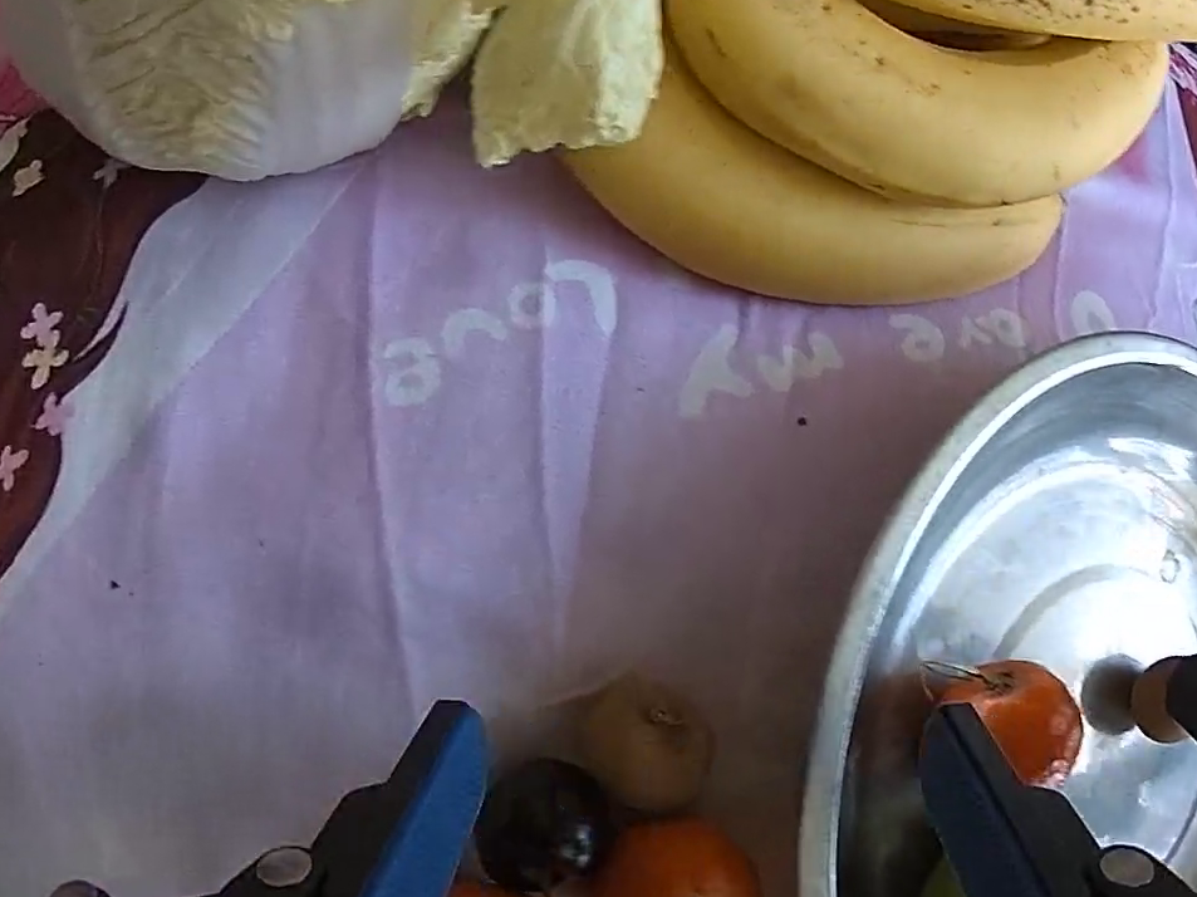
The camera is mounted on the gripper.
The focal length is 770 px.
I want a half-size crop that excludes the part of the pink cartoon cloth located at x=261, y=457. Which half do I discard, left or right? Left.
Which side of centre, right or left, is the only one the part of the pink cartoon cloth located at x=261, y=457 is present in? Left.
